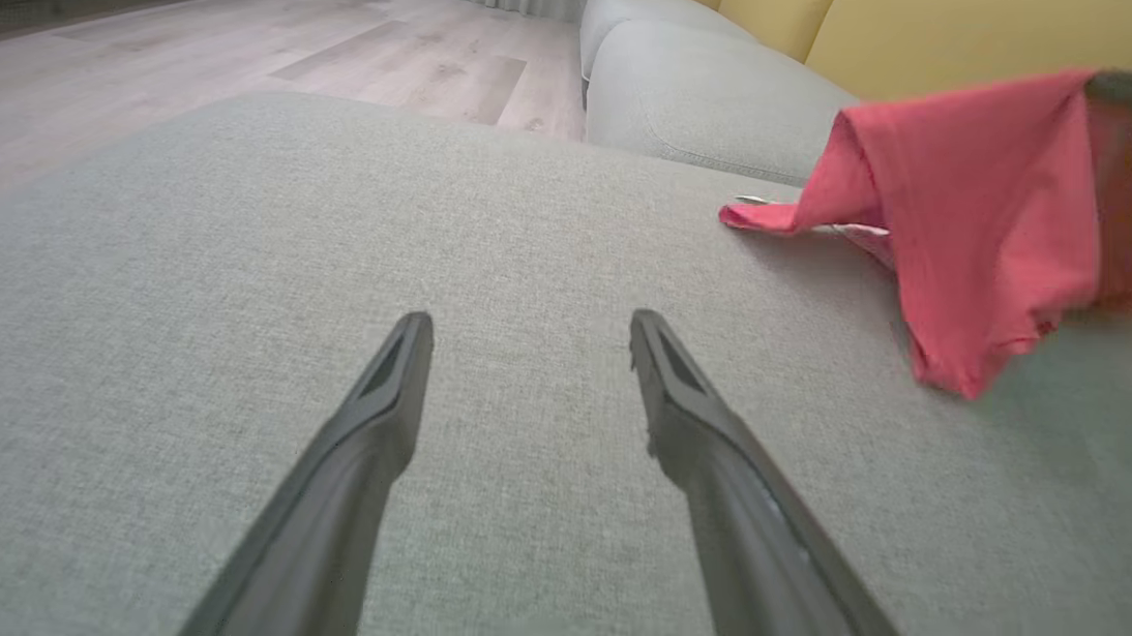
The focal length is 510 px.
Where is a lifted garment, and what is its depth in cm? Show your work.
Pixel: (984, 203)
Edge pixels: (900, 102), (1021, 353)
Span in pixels = √((1021 - 900)² + (353 - 102)²) = 279 px
Real span ≈ 13.5 cm
Depth = focal length × real span / span in pixels = 510 × 13.5 / 279 = 24.7 cm
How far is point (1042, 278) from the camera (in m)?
0.226
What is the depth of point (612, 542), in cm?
17.0
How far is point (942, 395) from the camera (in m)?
0.243
